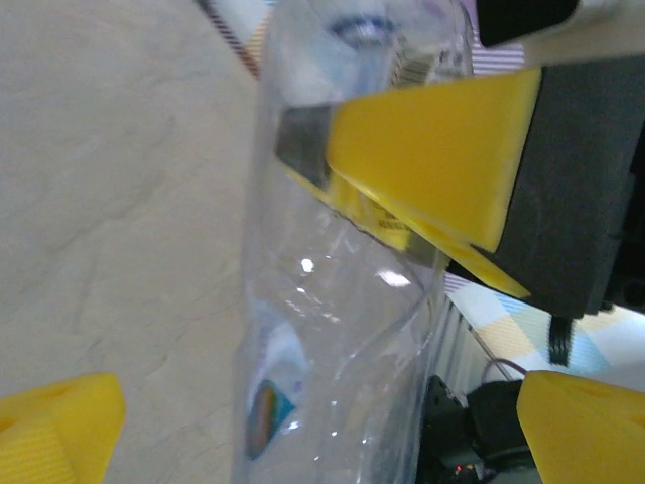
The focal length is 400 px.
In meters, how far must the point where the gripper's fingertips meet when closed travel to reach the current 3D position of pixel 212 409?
0.279

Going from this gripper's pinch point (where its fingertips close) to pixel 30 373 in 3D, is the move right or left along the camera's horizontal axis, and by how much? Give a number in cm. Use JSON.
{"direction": "left", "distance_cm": 19.3}

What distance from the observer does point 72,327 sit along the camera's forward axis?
0.294m

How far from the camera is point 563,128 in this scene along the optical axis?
0.241ft

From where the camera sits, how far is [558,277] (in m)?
0.082

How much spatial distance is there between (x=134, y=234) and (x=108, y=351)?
0.374 ft

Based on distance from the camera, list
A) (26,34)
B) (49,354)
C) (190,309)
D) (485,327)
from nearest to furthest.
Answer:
1. (49,354)
2. (190,309)
3. (26,34)
4. (485,327)

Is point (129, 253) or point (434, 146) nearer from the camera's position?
point (434, 146)

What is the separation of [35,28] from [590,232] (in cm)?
53.2

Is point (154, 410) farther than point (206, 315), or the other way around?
point (206, 315)

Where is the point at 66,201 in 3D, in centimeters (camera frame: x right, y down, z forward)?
(-21.7, -3.7, 34.0)

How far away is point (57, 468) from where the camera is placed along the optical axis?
7.1 centimetres

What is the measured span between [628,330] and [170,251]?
2.198 ft

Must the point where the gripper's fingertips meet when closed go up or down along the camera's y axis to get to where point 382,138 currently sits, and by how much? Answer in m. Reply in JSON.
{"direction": "up", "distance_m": 0.056}

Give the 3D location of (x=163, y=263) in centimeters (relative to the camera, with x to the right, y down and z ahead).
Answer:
(-14.6, 1.9, 37.6)

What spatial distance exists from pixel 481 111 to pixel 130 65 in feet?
1.720

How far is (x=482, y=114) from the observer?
7.3cm

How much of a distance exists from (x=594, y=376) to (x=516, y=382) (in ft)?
1.076

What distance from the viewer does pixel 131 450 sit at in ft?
0.916

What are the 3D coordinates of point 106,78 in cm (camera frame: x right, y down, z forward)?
(-23.9, -18.8, 44.5)

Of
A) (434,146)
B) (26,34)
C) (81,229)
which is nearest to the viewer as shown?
(434,146)

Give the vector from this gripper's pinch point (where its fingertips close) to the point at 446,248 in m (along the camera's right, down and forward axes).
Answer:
(0.031, -0.034, 0.004)

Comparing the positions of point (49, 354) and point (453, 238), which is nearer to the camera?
point (453, 238)

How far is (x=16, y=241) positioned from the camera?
29.7 cm

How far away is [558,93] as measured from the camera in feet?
0.234

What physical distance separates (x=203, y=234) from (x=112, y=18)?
323mm

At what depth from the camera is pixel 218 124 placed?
54.5cm
